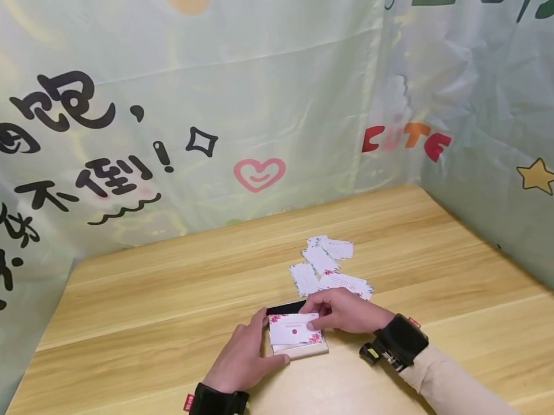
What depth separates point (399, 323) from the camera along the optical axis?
1.349ft

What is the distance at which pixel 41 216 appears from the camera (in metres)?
0.599

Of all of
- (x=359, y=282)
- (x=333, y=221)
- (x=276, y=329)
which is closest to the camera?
(x=276, y=329)

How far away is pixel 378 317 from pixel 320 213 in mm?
391

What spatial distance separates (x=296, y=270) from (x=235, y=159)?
0.314 meters

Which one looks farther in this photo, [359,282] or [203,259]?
[203,259]

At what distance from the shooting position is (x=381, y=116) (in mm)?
629

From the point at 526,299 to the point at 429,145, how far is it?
407 millimetres

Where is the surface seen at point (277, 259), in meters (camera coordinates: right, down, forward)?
(0.002, 0.138, 0.651)

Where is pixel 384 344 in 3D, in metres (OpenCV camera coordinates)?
(0.159, 0.226, 0.409)

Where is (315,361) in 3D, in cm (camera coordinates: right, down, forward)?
(6.4, 29.2, 46.4)

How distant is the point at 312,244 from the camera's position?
0.674 metres

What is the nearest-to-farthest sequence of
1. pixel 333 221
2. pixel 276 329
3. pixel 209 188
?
pixel 276 329, pixel 209 188, pixel 333 221

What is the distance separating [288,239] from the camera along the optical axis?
70.3 cm

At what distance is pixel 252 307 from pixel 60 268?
1.682ft

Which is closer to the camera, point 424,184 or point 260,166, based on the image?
point 260,166

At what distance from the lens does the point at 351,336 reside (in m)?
0.487

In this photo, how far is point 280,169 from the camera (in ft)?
2.161

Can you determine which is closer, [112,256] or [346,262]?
[346,262]

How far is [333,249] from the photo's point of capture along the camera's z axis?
2.150 feet

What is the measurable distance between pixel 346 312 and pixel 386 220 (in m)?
0.355

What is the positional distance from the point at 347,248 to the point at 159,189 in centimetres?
47.3

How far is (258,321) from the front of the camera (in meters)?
0.477
